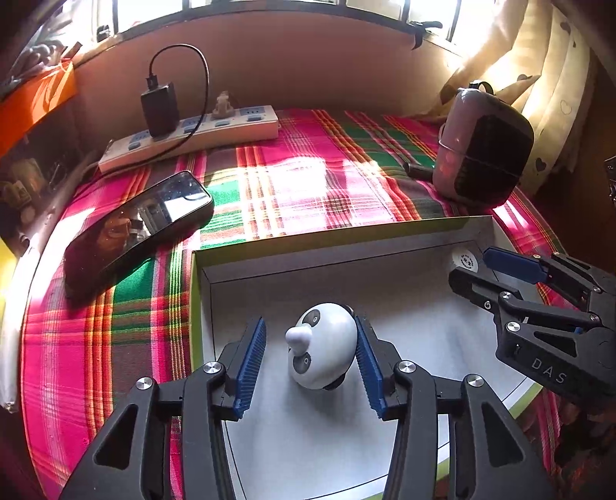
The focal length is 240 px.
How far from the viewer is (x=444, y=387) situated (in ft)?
0.218

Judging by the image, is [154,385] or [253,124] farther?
[253,124]

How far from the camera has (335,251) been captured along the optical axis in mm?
150

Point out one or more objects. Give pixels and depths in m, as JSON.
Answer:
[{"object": "black phone", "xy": [139, 227], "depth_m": 0.158}, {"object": "white panda-faced toy", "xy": [322, 350], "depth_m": 0.101}, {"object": "black charger", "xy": [159, 111], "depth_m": 0.205}]

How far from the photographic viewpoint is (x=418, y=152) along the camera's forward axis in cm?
29.5

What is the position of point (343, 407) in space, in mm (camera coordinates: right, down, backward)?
(19, 79, -110)

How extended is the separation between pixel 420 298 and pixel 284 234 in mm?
110

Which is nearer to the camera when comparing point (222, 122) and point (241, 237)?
point (241, 237)

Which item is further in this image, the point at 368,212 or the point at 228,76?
the point at 228,76

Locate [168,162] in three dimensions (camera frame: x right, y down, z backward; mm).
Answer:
(-170, -121, -235)

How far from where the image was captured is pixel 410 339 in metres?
0.135

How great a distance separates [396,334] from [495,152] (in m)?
0.203

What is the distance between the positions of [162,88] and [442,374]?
0.385 meters

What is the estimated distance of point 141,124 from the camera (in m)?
0.309

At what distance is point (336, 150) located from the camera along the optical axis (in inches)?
10.40

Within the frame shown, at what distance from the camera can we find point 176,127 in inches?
9.55

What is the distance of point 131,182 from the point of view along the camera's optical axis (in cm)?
21.3

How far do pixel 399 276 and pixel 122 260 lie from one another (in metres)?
0.210
